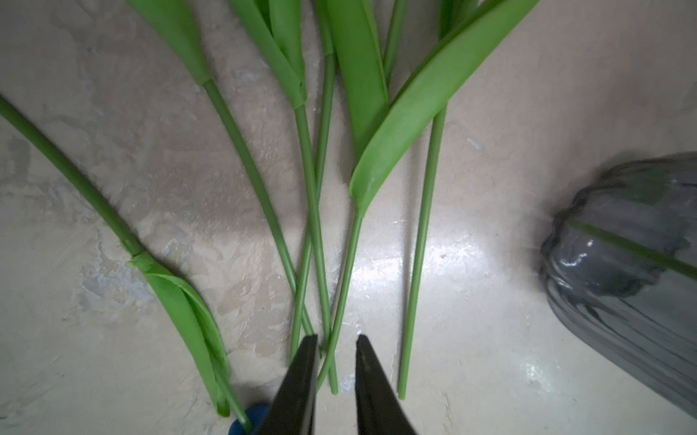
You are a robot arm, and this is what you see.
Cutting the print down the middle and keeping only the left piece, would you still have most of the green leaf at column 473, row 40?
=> no
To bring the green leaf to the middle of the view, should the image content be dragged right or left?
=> left
